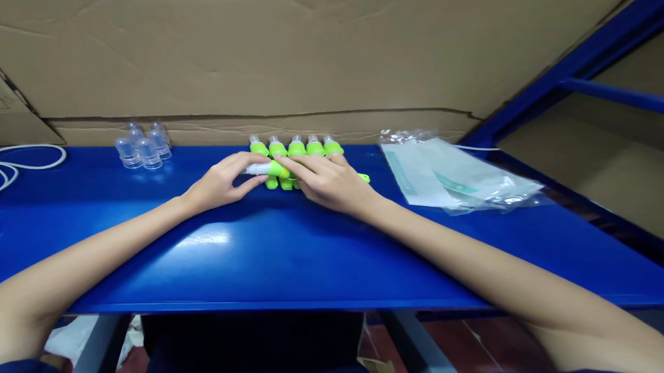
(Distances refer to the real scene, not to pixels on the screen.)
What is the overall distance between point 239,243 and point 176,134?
0.332m

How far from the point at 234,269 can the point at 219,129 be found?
1.163 ft

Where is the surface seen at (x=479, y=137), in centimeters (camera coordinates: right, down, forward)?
(28.6, -14.0, 66.7)

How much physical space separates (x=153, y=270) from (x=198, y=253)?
0.059 meters

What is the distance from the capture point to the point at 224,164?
265mm

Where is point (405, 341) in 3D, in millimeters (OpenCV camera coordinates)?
(106, 333, 448)

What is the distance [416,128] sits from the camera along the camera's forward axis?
585 mm

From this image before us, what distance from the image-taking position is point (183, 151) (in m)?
0.402

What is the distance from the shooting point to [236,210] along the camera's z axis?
1.051 feet

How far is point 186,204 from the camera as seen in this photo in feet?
0.813

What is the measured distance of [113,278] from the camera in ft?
0.574

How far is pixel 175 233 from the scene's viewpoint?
25.0cm

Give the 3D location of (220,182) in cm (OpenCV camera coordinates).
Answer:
(-13.3, -0.7, 25.7)

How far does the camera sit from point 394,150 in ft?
1.830

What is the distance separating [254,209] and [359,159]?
0.355 metres

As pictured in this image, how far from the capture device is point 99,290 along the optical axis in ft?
0.531
